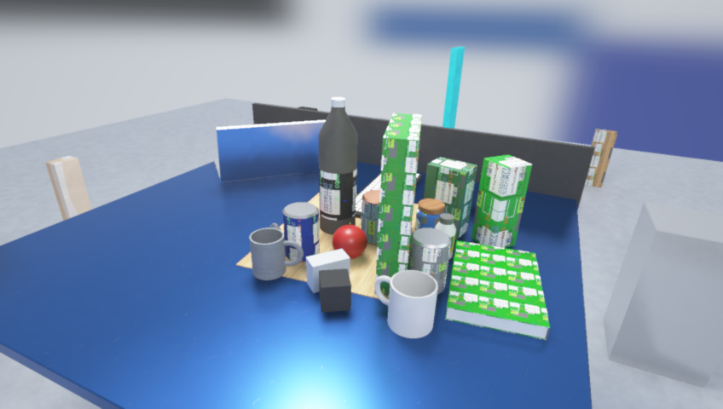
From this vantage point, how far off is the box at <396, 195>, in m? Its depth is about 0.679 metres.
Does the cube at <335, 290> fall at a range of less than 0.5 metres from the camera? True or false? false
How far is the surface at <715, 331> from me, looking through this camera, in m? I'd estimate 1.492 metres.
